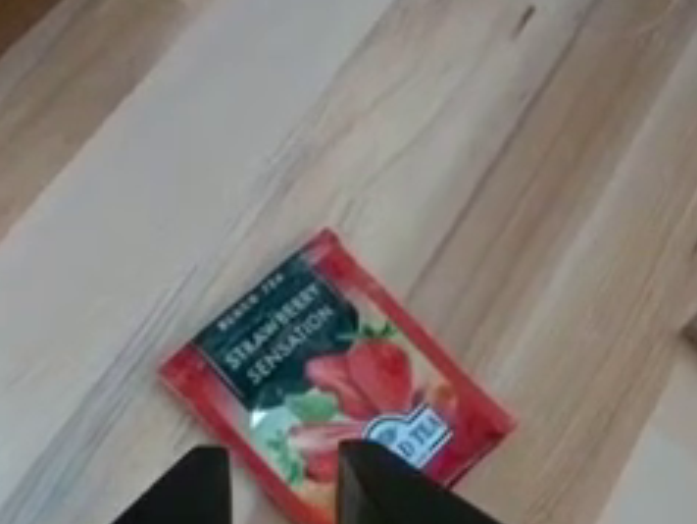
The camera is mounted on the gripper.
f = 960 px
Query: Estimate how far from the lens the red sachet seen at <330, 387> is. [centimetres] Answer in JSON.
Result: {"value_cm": 25.5}
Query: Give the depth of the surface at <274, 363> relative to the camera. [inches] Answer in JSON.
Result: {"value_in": 9.9}
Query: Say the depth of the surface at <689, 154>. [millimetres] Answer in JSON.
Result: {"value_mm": 328}
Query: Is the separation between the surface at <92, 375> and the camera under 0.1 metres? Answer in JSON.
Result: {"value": false}
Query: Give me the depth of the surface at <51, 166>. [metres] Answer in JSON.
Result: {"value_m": 0.257}
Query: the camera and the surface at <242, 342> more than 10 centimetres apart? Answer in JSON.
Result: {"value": true}
